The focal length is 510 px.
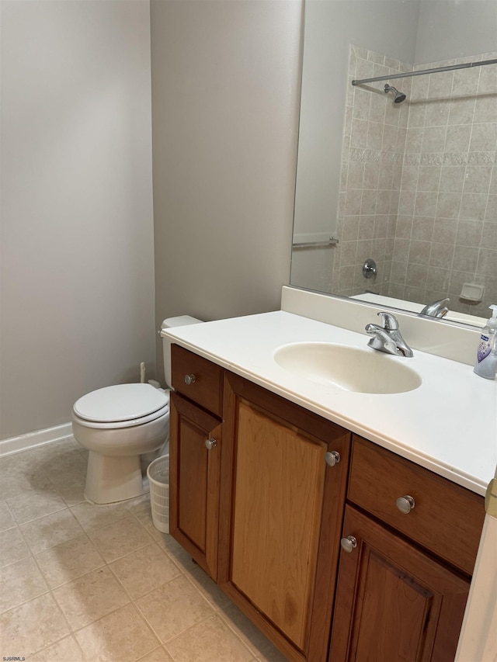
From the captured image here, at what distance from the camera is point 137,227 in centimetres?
265

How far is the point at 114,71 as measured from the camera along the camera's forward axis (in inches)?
94.8

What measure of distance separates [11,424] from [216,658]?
4.98ft

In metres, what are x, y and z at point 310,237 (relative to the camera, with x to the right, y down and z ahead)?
(0.23, -0.35, 1.92)

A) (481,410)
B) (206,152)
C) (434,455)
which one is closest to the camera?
(434,455)

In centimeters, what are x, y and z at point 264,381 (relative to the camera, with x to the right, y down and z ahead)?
(4, 12, 126)

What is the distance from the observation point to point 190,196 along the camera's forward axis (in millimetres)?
2385

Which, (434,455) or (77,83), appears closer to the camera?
(434,455)

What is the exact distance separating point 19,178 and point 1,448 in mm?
1260

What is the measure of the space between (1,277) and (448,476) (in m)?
2.07

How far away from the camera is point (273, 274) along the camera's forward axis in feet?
6.68

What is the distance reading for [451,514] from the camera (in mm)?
897

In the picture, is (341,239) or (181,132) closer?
(341,239)

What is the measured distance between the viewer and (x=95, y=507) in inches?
83.6

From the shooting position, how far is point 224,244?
2238 millimetres

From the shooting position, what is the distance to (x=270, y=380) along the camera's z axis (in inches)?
49.5

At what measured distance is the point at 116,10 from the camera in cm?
236

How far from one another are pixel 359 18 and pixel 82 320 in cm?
179

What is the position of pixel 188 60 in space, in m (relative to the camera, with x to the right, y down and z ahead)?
(-0.27, -1.19, 2.26)

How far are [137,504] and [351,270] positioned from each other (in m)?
1.31

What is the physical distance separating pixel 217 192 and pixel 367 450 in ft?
4.94

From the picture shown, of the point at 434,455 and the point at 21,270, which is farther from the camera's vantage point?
the point at 21,270

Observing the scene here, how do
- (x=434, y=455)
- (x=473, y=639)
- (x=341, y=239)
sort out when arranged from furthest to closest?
(x=341, y=239) → (x=434, y=455) → (x=473, y=639)
